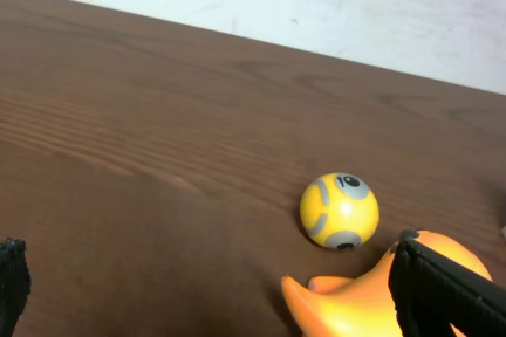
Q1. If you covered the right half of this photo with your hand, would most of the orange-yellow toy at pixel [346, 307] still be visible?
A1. no

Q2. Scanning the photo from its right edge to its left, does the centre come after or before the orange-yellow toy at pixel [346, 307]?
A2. after

